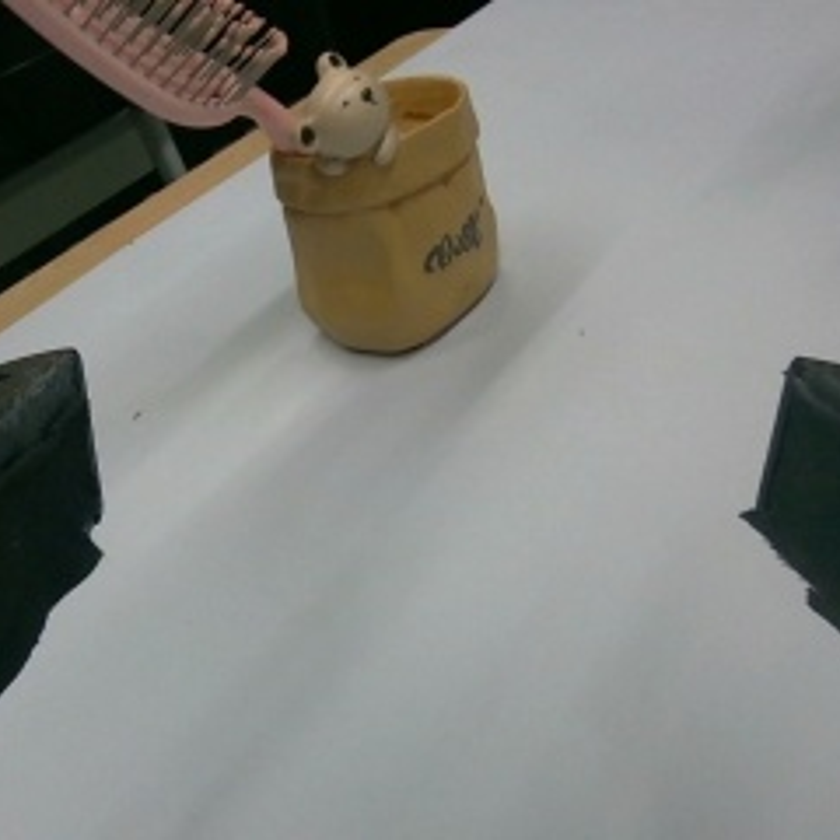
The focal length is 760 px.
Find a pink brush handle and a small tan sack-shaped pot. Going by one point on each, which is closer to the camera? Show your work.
Pink brush handle: at (159, 99), depth ≈ 19.8 cm
Small tan sack-shaped pot: at (393, 225), depth ≈ 26.0 cm
Compare the depths: 19.8 < 26.0
Closer to the camera: pink brush handle
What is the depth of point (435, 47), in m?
0.59
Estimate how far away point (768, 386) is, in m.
0.23
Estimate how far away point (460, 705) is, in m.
0.18
